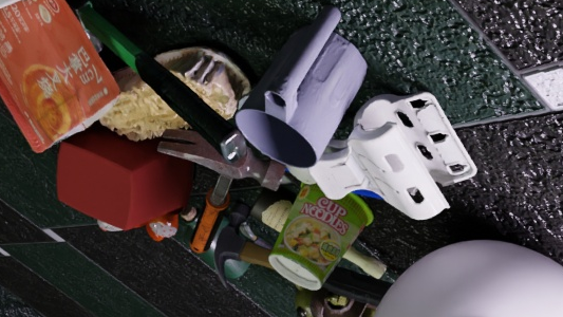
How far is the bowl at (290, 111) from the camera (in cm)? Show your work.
Opposite edges: (238, 111), (342, 116)
Actual size parallel to the image plane: about 10.6 cm
Apparent size = sqrt((342 - 238)^2 + (116 - 111)^2) = 104 px
Focal length: about 970 px
Depth = focal length * actual size / apparent size = 970 * 10.6 / 104 = 98.9 cm
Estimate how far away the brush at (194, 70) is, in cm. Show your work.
Opposite edges: (100, 120), (250, 83)
Actual size parallel to the image plane: about 17.2 cm
Apparent size = sqrt((250 - 100)^2 + (120 - 83)^2) = 154 px
Depth = focal length * actual size / apparent size = 970 * 17.2 / 154 = 108.3 cm
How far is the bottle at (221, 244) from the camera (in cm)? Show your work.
Opposite edges: (231, 205), (231, 281)
Actual size parallel to the image plane: about 11.1 cm
Apparent size = 281 - 205 = 76 px
Depth = focal length * actual size / apparent size = 970 * 11.1 / 76 = 141.7 cm
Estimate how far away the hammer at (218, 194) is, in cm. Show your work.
Opposite edges: (158, 144), (284, 174)
Actual size parallel to the image plane: about 15.8 cm
Apparent size = sqrt((284 - 158)^2 + (174 - 144)^2) = 130 px
Depth = focal length * actual size / apparent size = 970 * 15.8 / 130 = 117.9 cm
